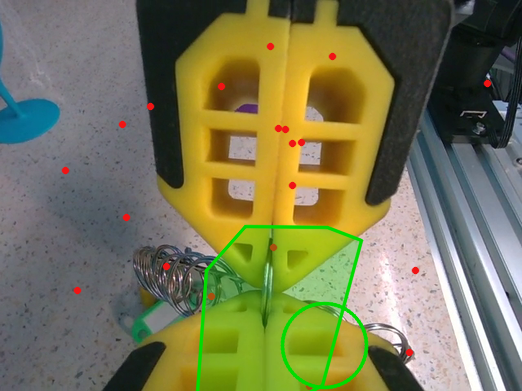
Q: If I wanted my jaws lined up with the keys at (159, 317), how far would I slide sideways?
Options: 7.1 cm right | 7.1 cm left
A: 7.1 cm left
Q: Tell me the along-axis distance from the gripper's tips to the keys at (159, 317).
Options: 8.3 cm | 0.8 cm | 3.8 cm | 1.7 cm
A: 8.3 cm
